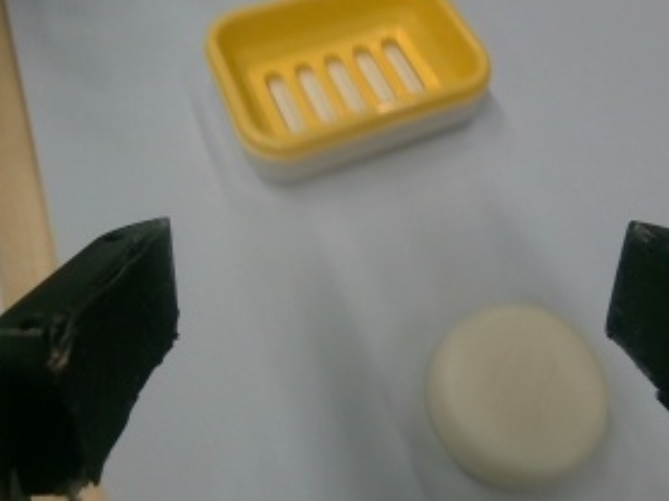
### Give your best guess for how wide the soap is.
Around 6.6 cm

### Distance of the soap from the lens?
Around 18.6 cm

